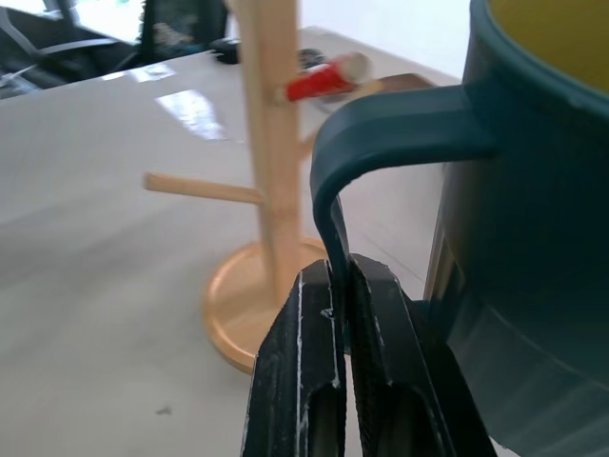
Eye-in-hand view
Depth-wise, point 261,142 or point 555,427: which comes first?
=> point 555,427
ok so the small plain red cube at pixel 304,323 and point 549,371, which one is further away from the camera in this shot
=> not in frame
